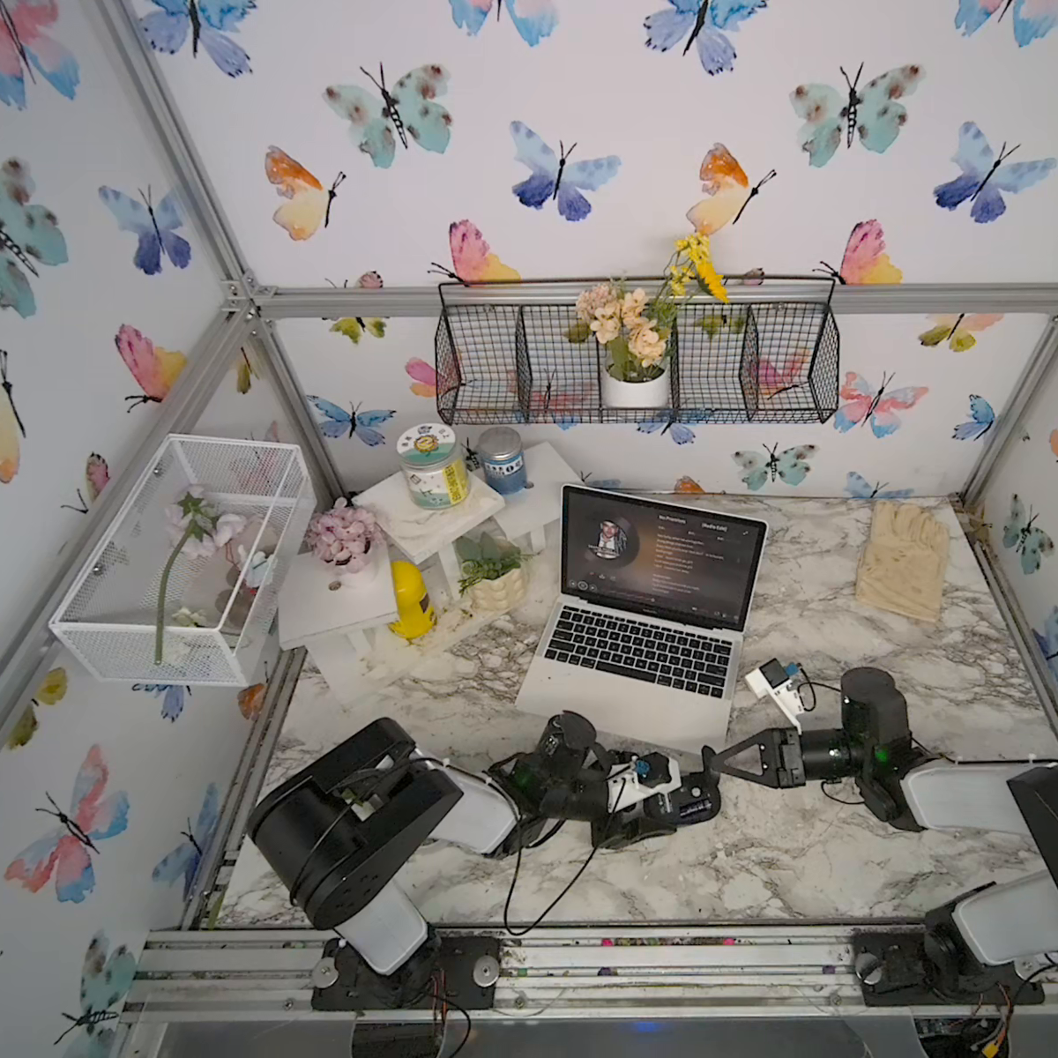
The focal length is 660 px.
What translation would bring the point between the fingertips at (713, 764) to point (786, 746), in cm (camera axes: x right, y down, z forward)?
7.4, -3.5, -4.8
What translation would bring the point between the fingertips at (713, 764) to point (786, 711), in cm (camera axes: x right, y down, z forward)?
8.3, -6.6, -1.3
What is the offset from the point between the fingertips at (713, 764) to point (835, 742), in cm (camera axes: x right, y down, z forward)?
13.4, -3.6, -3.4
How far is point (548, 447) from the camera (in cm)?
108.7
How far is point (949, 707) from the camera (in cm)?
97.2
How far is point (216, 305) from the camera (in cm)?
91.9
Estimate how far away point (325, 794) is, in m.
0.480
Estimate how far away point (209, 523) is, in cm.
77.0
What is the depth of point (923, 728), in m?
0.948
